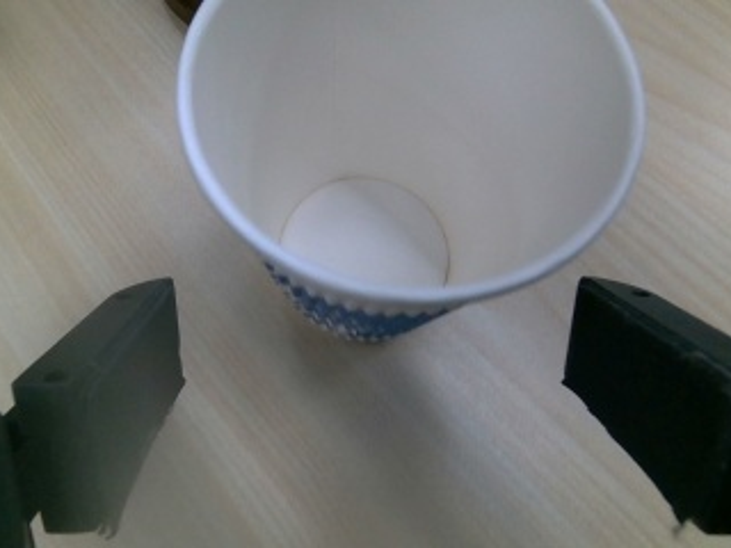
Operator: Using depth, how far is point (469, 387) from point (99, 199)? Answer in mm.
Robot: Roughly 141 millimetres
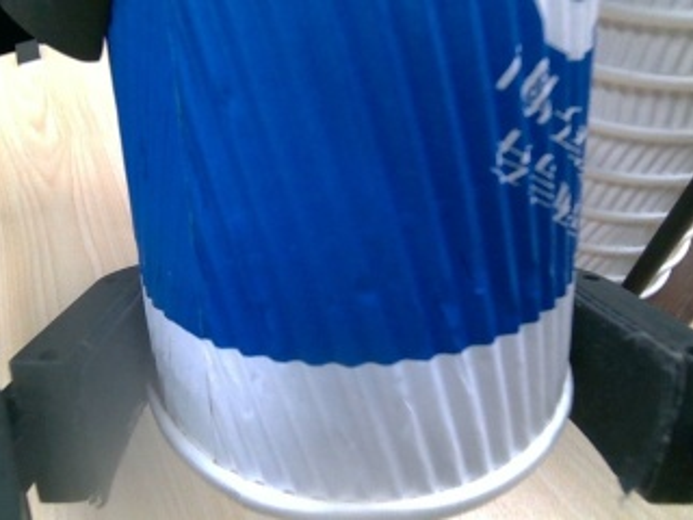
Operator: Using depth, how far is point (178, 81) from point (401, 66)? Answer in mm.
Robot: Roughly 23 millimetres
